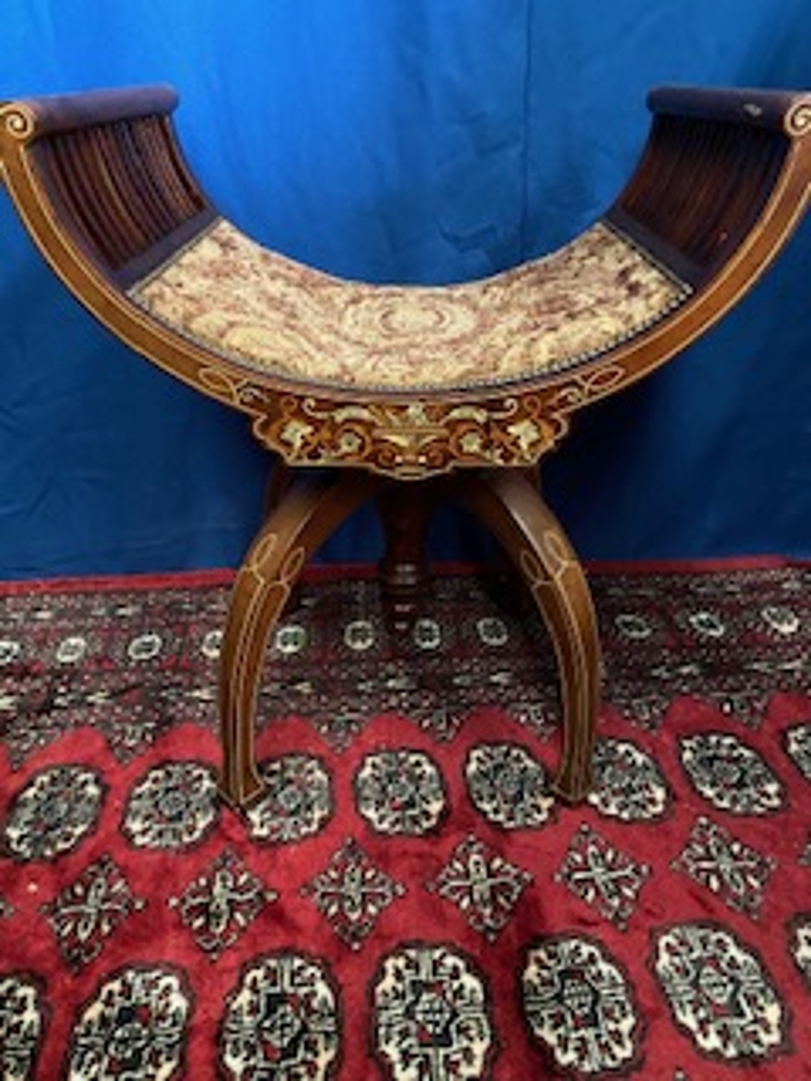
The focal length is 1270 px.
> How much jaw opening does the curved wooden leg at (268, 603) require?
4.1 cm
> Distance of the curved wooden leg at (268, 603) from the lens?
101.6 cm
